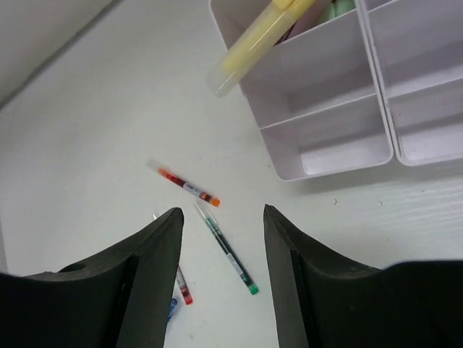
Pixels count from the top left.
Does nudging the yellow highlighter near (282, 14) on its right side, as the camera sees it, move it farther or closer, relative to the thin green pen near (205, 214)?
closer
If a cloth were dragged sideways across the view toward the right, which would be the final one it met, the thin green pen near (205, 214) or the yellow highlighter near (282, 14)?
the yellow highlighter
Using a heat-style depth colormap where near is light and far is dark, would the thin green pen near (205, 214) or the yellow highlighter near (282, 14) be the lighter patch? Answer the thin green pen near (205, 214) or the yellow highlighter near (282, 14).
the yellow highlighter
